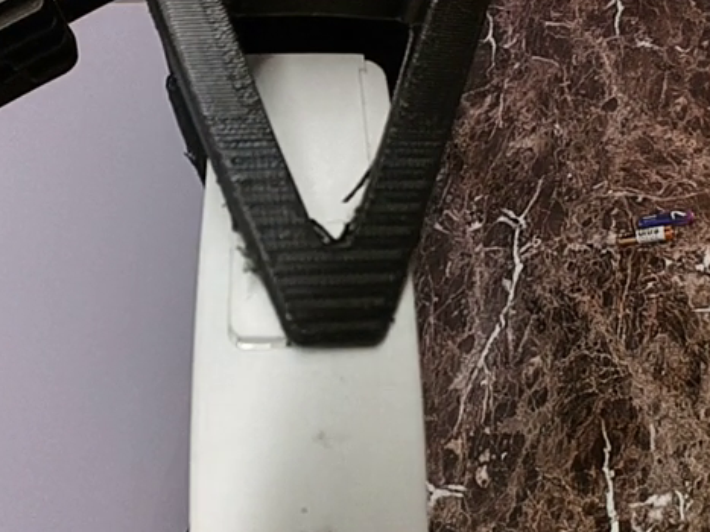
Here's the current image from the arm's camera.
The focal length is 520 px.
Which has more distance from the camera: the remote control at pixel (310, 514) or the spot at (508, 517)?
Answer: the spot at (508, 517)
Looking at this photo, what's the depth of the spot at (49, 361)?
Answer: roughly 51.1 centimeters
From this vantage point, how far off is the spot at (409, 136)?
Answer: roughly 8.3 centimeters
